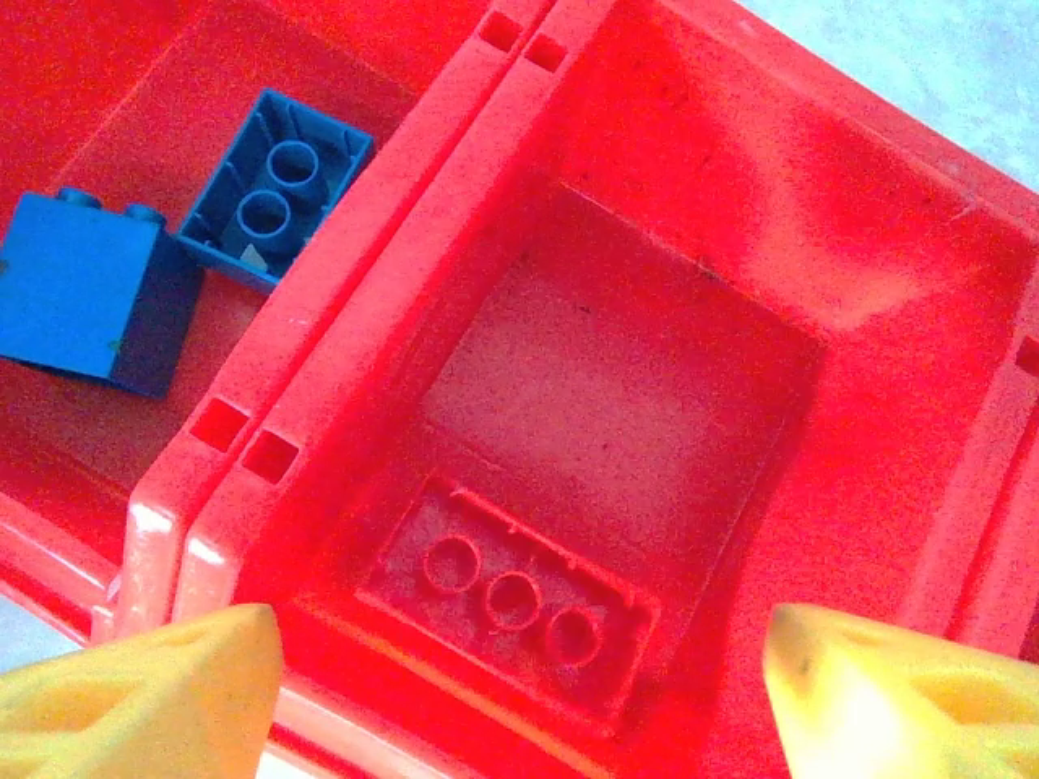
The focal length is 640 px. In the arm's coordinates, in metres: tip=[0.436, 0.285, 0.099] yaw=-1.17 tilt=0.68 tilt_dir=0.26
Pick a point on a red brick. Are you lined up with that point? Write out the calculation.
Red brick: at (508, 602)
Going straight down, the gripper lands at: (487, 593)
Offset right in the picture ≈ 0.005 m
Offset up in the picture ≈ -0.003 m
Picture right, in the arm's axes = (cos(yaw), sin(yaw)) = (cos(-1.17), sin(-1.17)) = (0.390, -0.921)
Picture up, in the arm's axes = (-sin(yaw), cos(yaw)) = (0.921, 0.390)
Move = offset right × picture right + offset up × picture up = 0.005 × (0.390, -0.921) + (-0.003) × (0.921, 0.390) = (-0.001, -0.006) m
New position = tip + move = (0.436, 0.285) + (-0.001, -0.006) = (0.435, 0.279) m
Distance to move = √((-0.001)² + (-0.006)²) = 0.006 m
Lined up (within 0.02 m)? 0.006 < 0.02, so yes
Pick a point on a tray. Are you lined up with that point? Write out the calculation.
Tray: at (697, 180)
Going straight down, the gripper lands at: (487, 593)
Offset right in the picture ≈ 0.051 m
Offset up in the picture ≈ 0.104 m
Picture right, in the arm's axes = (cos(yaw), sin(yaw)) = (cos(-1.17), sin(-1.17)) = (0.390, -0.921)
Picture up, in the arm's axes = (-sin(yaw), cos(yaw)) = (0.921, 0.390)
Move = offset right × picture right + offset up × picture up = 0.051 × (0.390, -0.921) + 0.104 × (0.921, 0.390) = (0.116, -0.006) m
New position = tip + move = (0.436, 0.285) + (0.116, -0.006) = (0.552, 0.279) m
Distance to move = √(0.116² + (-0.006)²) = 0.116 m
Lined up (within 0.02 m)? 0.116 ≥ 0.02, so no
